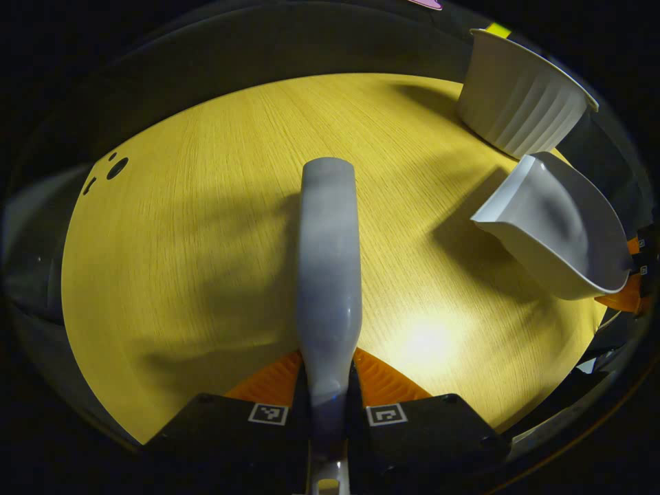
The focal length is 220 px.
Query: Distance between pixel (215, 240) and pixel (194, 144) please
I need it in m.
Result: ~0.172 m
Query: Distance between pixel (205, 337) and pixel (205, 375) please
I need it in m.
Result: ~0.040 m
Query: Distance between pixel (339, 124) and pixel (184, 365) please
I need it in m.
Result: ~0.333 m
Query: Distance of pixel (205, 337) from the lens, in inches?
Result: ~5.6 in
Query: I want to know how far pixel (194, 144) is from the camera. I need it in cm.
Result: ~21.6 cm
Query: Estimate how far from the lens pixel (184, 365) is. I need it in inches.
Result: ~5.2 in
